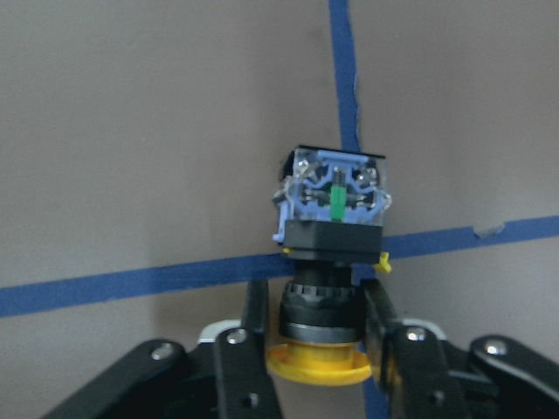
Question: So which is further, the point at (96, 15) or the point at (445, 63)?
(A) the point at (96, 15)
(B) the point at (445, 63)
Answer: (B) the point at (445, 63)

Question: Tell me the distance from the viewpoint to the point at (110, 274).
(A) 14.6 centimetres
(B) 6.8 centimetres
Answer: (A) 14.6 centimetres

Question: Is distance camera to the point at (16, 386) smaller than 7 centimetres?
(A) No
(B) Yes
Answer: (A) No

Question: So which is further, the point at (219, 26) or the point at (502, 256)?
(A) the point at (219, 26)
(B) the point at (502, 256)
Answer: (B) the point at (502, 256)

Question: For this image, determine the depth of the point at (500, 17).
(A) 9.0 centimetres
(B) 18.5 centimetres
Answer: (B) 18.5 centimetres

